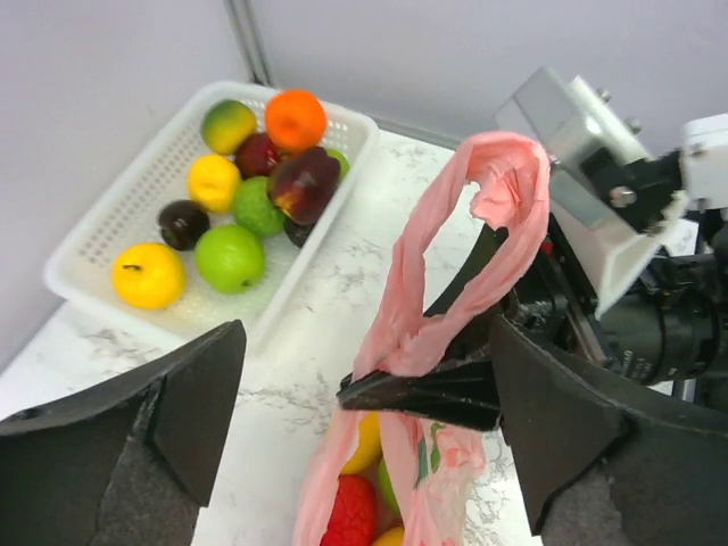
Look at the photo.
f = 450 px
Prompt: If the goal is to get the green apple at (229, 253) nearer the photo's vertical midline, should I tap its left or right side?
Response: left

Prompt: A sideways reach starts at the green apple and ends at the small yellow fruit at (367, 452). Which image direction is that, right or left?
Response: right

